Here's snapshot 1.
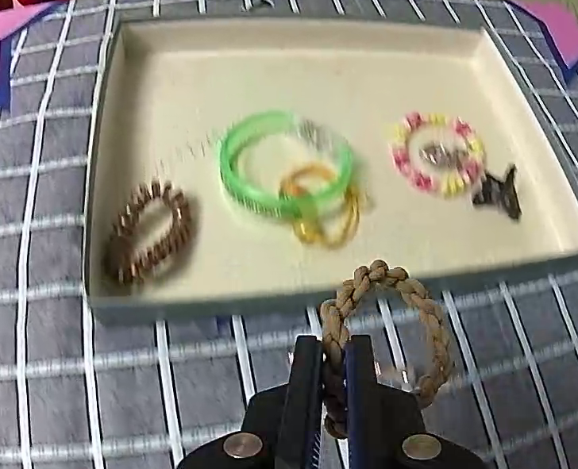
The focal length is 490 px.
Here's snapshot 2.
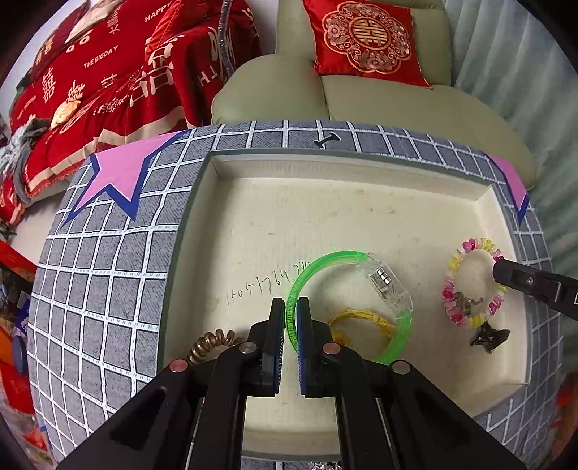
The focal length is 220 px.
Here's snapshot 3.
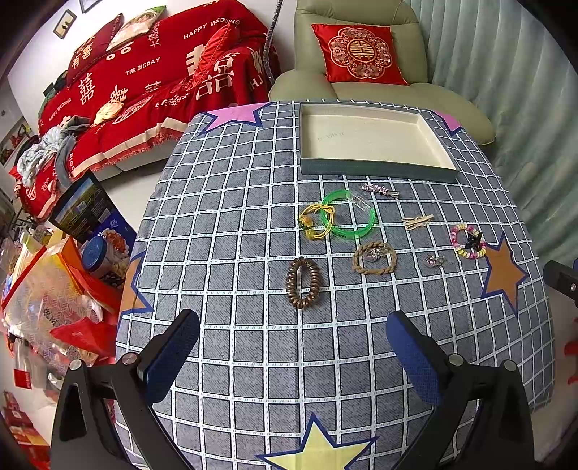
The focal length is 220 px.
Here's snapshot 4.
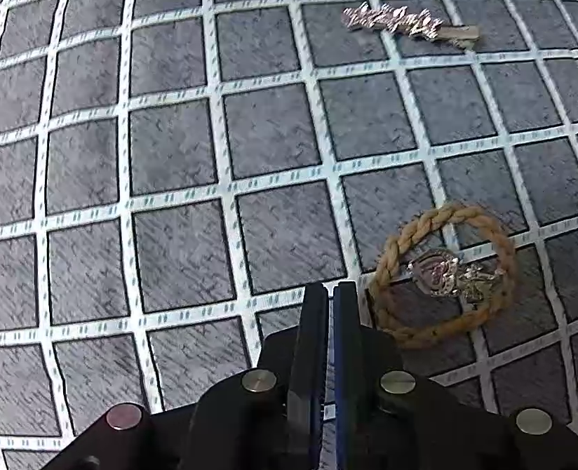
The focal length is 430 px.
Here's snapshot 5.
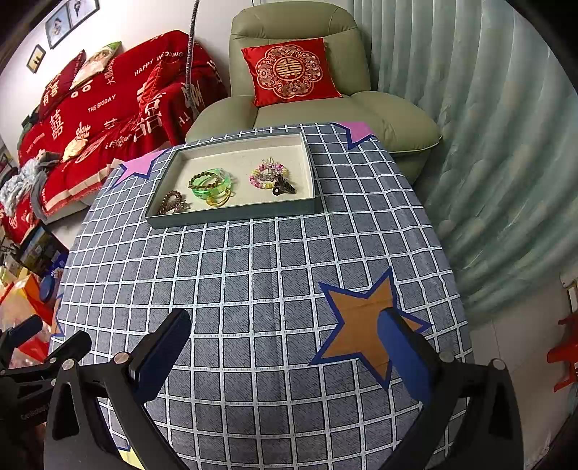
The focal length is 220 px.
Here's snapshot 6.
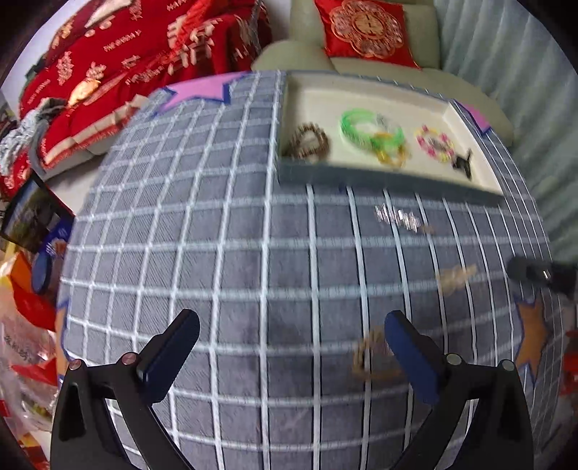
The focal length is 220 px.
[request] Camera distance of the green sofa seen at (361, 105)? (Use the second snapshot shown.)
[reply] 0.429 metres
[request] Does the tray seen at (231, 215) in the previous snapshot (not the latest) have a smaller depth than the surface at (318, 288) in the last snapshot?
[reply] No
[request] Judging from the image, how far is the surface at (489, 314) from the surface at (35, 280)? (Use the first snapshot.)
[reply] 0.253 metres
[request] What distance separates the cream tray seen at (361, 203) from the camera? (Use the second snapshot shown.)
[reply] 0.178 metres
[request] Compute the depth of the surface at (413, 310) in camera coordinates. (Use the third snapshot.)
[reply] 0.231 metres
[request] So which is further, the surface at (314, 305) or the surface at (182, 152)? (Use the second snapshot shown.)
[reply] The surface at (182, 152)
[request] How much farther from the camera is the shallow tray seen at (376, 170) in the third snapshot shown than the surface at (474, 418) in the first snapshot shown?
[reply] 0.093 metres
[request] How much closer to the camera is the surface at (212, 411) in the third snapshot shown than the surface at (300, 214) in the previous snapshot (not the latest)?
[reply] 0.148 metres
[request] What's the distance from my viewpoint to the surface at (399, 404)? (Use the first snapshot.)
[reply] 0.089 metres
